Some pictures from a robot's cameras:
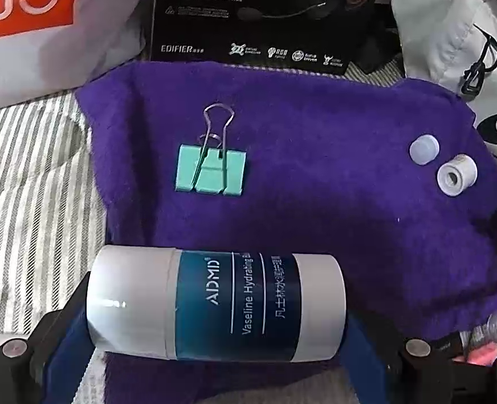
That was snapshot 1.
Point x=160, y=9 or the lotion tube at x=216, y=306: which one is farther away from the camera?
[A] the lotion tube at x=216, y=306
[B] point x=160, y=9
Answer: [B]
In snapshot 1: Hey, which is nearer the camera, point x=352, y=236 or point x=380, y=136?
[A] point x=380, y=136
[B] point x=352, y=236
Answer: [B]
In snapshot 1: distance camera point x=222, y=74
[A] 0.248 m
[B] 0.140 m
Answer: [A]
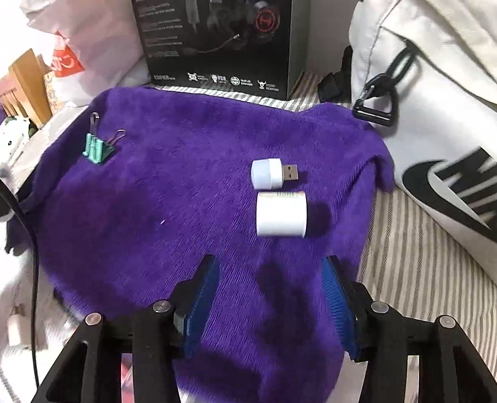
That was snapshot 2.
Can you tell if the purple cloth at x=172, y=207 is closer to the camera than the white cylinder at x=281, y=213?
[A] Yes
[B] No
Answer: [B]
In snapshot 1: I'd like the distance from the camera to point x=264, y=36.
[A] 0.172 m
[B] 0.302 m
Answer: [B]
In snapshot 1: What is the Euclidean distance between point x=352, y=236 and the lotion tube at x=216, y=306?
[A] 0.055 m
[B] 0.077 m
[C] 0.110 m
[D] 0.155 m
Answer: [D]
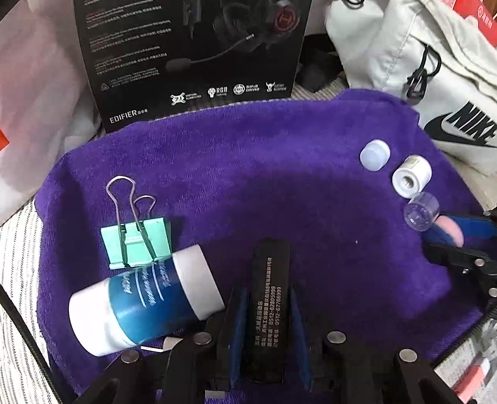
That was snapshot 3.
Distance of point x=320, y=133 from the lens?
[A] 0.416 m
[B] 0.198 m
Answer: [B]
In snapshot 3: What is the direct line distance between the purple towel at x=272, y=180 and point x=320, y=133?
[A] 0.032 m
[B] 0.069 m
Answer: [B]
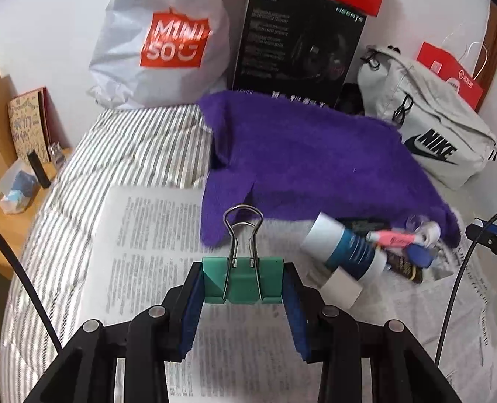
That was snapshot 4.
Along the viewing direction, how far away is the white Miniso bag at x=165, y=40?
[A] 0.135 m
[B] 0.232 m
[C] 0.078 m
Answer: [B]
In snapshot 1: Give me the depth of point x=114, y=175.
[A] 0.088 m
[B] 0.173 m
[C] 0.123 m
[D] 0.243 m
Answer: [B]
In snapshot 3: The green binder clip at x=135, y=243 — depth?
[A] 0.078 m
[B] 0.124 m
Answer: [B]
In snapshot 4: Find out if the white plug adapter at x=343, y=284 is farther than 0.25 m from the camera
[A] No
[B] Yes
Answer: [A]
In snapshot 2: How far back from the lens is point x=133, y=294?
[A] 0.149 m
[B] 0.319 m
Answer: [A]
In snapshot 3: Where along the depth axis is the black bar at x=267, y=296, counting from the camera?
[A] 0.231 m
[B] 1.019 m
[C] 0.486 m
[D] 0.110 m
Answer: [D]
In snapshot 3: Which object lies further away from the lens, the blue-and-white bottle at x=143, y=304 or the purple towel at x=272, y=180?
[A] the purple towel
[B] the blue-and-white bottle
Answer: [A]
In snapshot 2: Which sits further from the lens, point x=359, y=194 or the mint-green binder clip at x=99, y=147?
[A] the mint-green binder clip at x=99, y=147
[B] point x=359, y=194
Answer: [A]
